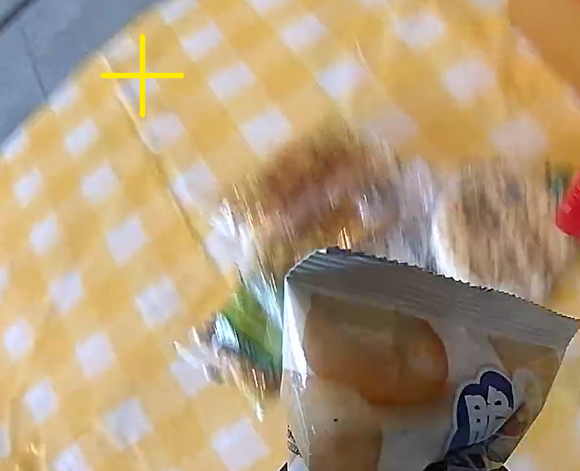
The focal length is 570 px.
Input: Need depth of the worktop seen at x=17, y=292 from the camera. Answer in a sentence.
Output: I'd say 43.0 centimeters.
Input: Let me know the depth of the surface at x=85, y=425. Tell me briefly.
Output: About 37.4 centimeters from the camera.
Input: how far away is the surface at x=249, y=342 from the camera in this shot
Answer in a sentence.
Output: The camera is 31.8 centimeters from the surface at x=249, y=342.
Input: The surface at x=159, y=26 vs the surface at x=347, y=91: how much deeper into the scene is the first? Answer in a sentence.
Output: My estimate is 8.2 centimeters.
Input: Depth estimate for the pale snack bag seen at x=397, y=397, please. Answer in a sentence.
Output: I'd say 9.4 centimeters.
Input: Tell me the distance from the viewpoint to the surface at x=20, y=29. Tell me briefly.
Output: About 121.9 centimeters.
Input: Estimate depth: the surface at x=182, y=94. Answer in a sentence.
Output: The depth is 41.8 centimeters.
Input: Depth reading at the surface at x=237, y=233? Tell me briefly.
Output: Looks like 32.5 centimeters.
